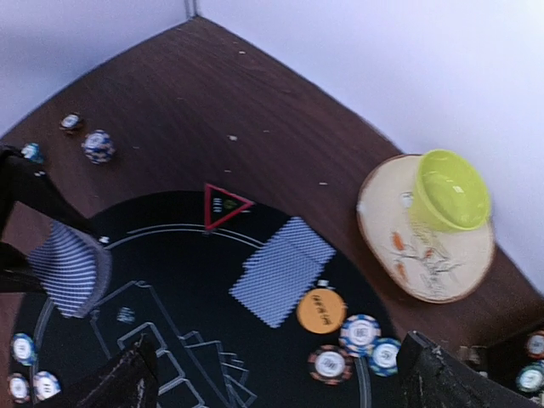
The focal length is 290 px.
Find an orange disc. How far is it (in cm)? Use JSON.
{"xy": [321, 309], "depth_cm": 28.7}
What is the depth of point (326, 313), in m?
0.285
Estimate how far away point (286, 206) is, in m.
0.347
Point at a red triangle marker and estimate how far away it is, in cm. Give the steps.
Pixel: (223, 204)
Edge pixels: (205, 206), (246, 208)
Size in the image = sqrt((246 - 205)^2 + (208 - 206)^2) = 41 px
Physical size: about 4.9 cm
Distance from the camera = focal length * physical size / size in the image = 290 * 4.9 / 41 = 34.7 cm
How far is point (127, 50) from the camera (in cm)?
49.5
